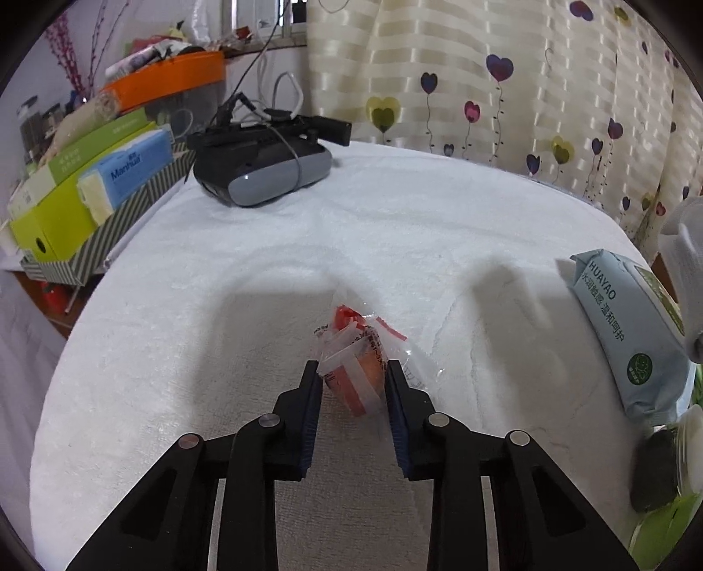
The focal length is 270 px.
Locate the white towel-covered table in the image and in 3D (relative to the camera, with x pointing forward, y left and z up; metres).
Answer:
(263, 263), at (0.186, 0.063, 0.025)

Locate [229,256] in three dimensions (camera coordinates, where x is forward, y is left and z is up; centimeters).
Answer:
(19.0, 9.3, 3.2)

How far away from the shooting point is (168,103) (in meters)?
0.328

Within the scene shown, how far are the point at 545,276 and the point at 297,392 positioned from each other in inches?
8.82

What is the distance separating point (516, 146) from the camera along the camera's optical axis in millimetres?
453

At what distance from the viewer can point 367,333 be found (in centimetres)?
12.0

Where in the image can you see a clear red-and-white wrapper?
(357, 369)

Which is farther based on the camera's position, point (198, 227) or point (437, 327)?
point (198, 227)

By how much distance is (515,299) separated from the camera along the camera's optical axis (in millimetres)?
175

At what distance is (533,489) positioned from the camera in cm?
4.3

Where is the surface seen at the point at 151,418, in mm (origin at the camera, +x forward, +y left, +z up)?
(107, 109, -65)

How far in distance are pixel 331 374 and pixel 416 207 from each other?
7.67 inches

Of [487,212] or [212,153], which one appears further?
[487,212]

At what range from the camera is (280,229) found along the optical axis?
0.699ft

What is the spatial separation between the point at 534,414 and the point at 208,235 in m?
0.274

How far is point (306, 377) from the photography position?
0.336ft

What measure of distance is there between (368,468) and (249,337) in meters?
0.095

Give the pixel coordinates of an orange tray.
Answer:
(167,79)

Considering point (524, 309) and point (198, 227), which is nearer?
point (524, 309)

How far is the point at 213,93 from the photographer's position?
41.8cm
